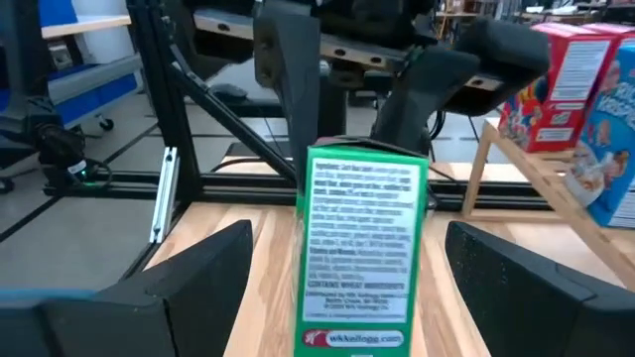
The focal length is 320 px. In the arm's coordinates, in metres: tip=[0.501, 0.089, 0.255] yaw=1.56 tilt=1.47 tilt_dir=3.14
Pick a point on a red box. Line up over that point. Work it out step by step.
Red box: at (543, 112)
Where the gripper would land: (352, 235)
Offset right in the image ~ 0.220 m
Offset up in the image ~ 0.242 m
Image right, in the arm's axes = (cos(yaw), sin(yaw)) = (cos(1.56), sin(1.56)) = (0.011, 1.000)
Image up, in the arm's axes = (-sin(yaw), cos(yaw)) = (-1.000, 0.011)
Move = offset right * image right + offset up * image up = 0.220 * (0.011, 1.000) + 0.242 * (-1.000, 0.011) = (-0.240, 0.223) m
Goal = tip + move = (0.501, 0.089) + (-0.240, 0.223) = (0.261, 0.312) m
Length of the move = sqrt((-0.240)**2 + 0.223**2) = 0.328 m
Lined up before moving (within 0.02 m)? 0.328 >= 0.02, so no
